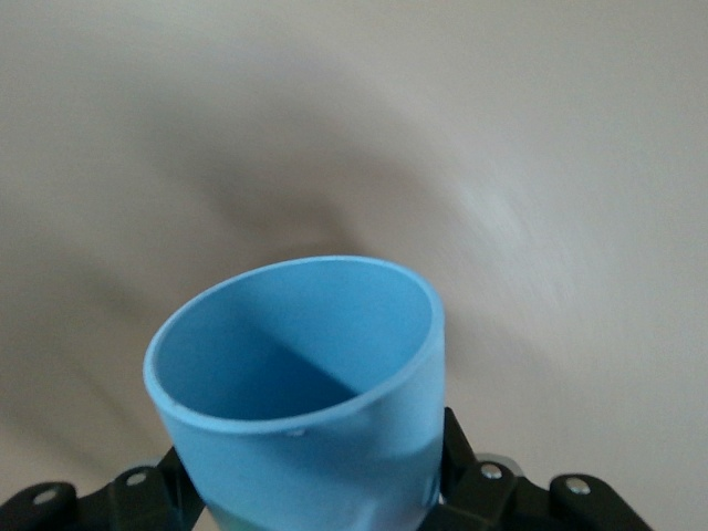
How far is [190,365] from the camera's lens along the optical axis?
0.412 feet

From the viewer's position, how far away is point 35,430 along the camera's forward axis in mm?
242

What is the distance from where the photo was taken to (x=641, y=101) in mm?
184

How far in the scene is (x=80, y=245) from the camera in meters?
0.22

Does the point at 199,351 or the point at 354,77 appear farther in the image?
the point at 354,77

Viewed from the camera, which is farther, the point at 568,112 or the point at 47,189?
the point at 47,189

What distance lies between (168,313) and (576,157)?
21.2cm

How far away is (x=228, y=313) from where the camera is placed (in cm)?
13.7

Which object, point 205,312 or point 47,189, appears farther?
point 47,189

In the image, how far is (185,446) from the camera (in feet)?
0.31

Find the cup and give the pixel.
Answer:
[303, 409]

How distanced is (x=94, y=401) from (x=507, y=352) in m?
0.22

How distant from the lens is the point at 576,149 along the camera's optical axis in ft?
0.62

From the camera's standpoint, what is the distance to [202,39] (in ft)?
0.64

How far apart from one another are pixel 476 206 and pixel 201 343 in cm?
13.3

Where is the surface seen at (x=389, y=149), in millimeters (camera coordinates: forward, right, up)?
(197, 15, 54)

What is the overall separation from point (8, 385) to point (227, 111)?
0.20m

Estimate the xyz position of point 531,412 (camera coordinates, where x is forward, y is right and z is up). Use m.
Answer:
(0.215, 0.088, -0.073)
